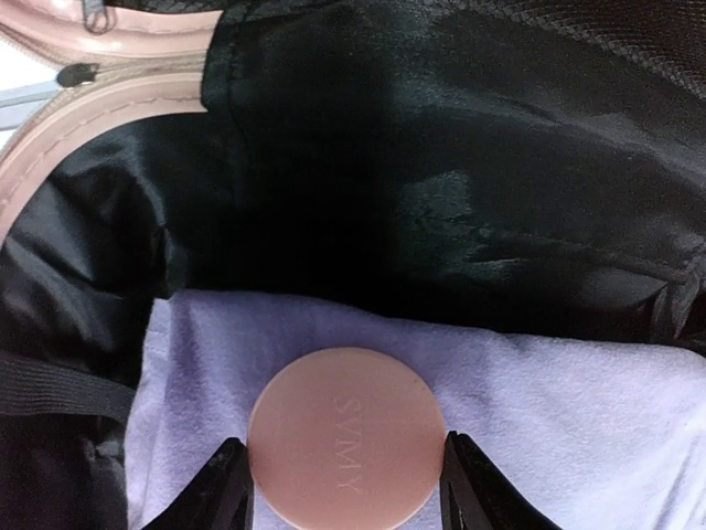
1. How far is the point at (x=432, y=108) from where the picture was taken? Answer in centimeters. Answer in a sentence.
Seen from the camera, the point at (x=432, y=108) lies at a depth of 10.5 cm.
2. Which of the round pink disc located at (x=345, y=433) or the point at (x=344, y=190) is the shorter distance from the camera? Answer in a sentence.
Of the point at (x=344, y=190) and the round pink disc located at (x=345, y=433), the one nearer the lens is the round pink disc located at (x=345, y=433).
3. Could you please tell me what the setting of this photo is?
Inside an open bag with a black lining
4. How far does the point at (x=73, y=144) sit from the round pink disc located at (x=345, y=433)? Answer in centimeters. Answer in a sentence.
As the crow flies, the round pink disc located at (x=345, y=433) to the point at (x=73, y=144) is 12.0 cm.
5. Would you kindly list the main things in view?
Round pink object, purple cloth, black-lined bag, zip, gripper fingers
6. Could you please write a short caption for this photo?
Gripper holding a round pink object in an open bag
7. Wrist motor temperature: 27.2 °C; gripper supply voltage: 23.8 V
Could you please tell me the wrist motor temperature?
27.2 °C
